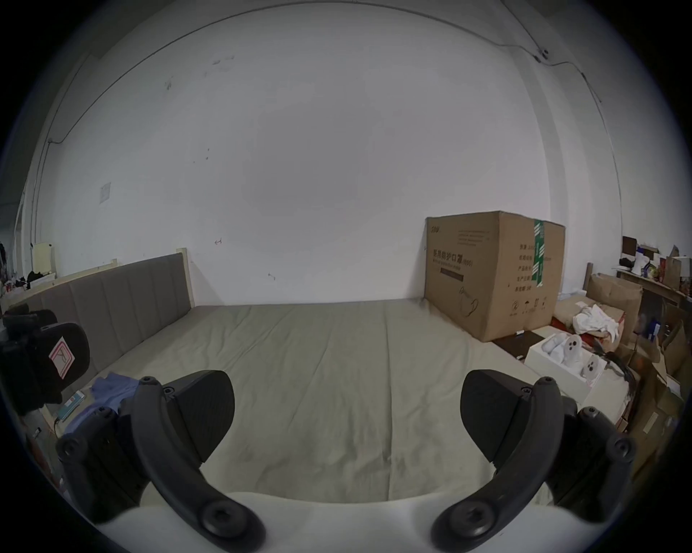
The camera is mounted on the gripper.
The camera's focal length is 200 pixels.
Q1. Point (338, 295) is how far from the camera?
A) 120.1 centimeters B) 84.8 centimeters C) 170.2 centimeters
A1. A

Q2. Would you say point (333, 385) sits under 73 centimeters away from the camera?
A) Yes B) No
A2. A

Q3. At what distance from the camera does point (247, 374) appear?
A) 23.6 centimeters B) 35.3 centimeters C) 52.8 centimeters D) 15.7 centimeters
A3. C

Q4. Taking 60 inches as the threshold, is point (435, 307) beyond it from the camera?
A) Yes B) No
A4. B

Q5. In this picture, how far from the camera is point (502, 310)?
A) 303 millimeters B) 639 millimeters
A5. B

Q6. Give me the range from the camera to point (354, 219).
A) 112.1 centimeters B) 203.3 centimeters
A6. A

